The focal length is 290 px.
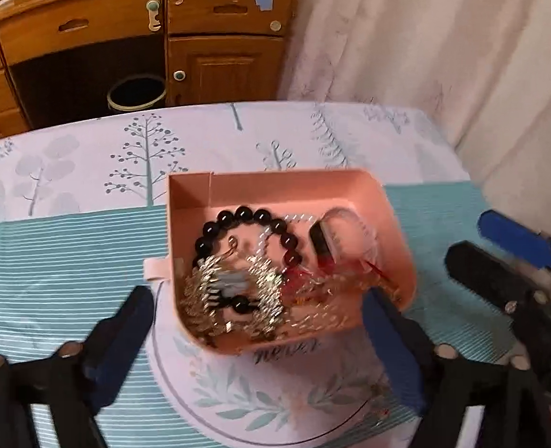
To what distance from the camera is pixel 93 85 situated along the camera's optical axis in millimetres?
920

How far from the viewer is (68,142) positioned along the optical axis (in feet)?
0.843

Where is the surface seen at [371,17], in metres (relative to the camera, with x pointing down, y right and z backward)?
(-0.356, 0.176, -0.399)

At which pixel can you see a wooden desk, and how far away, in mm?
(113, 28), 535 mm

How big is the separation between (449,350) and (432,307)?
0.204 metres

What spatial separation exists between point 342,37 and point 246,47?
0.314 meters

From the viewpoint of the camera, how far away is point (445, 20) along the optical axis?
1.069 feet

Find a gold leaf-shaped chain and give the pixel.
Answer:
[208,284]

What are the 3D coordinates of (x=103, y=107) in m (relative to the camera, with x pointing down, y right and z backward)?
(-0.502, -0.741, -1.034)

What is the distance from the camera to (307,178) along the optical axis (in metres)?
0.242

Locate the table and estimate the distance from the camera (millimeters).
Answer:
(65, 270), 195 millimeters

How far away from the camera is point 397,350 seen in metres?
0.081

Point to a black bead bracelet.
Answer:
[247, 217]

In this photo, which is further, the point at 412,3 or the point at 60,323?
the point at 412,3

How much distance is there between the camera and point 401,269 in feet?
0.717

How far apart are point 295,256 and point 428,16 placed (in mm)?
461

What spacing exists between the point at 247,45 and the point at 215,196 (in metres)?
0.668

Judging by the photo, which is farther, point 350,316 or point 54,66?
point 54,66

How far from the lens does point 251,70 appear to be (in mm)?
781

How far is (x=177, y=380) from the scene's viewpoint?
0.177 metres

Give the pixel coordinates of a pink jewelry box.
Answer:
(379, 223)

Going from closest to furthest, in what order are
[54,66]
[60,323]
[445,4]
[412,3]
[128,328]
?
[128,328] < [60,323] < [445,4] < [412,3] < [54,66]
